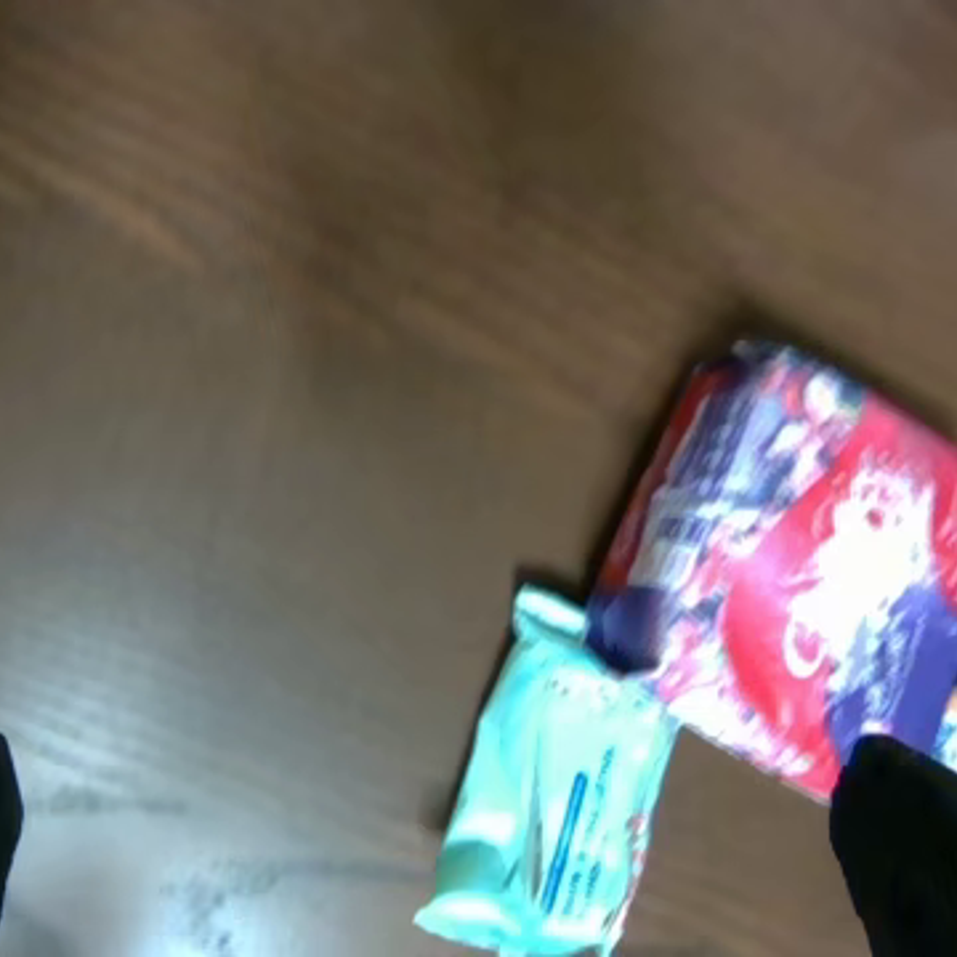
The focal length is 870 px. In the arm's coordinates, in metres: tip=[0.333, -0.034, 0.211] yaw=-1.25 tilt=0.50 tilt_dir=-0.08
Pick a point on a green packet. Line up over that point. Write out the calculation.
Green packet: pixel (540, 859)
Going straight down, the gripper lands at: (293, 571)
Gap right in the image ≈ 0.082 m
Gap up in the image ≈ -0.097 m
Image right, in the arm's axes = (cos(yaw), sin(yaw)) = (cos(-1.25), sin(-1.25)) = (0.315, -0.949)
Image up, in the arm's axes = (-sin(yaw), cos(yaw)) = (0.949, 0.315)
Move = gap right · image right + gap up · image up = 0.082 · (0.315, -0.949) + (-0.097) · (0.949, 0.315) = (-0.066, -0.108) m
Goal = tip + move = (0.333, -0.034) + (-0.066, -0.108) = (0.267, -0.142) m
Distance to move = √((-0.066)² + (-0.108)²) = 0.127 m
Lined up already (within 0.02 m)? 0.127 ≥ 0.02, so no
